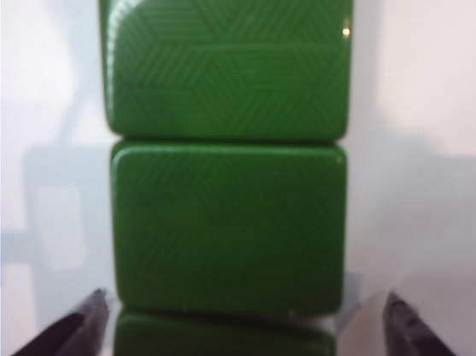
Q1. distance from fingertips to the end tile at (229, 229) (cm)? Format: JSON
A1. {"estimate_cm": 3.3}

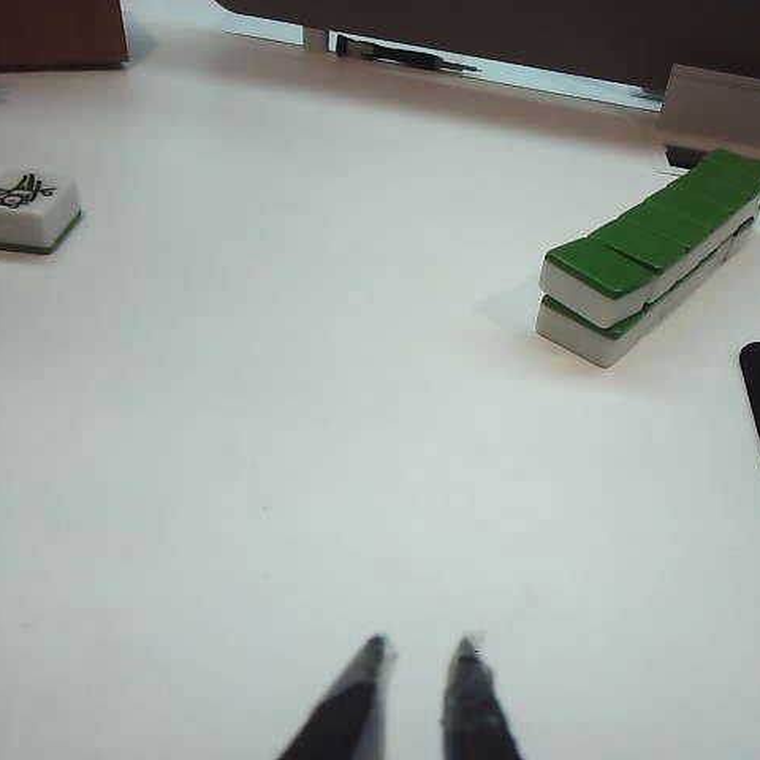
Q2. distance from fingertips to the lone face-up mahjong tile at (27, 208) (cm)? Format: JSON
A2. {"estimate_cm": 34.5}

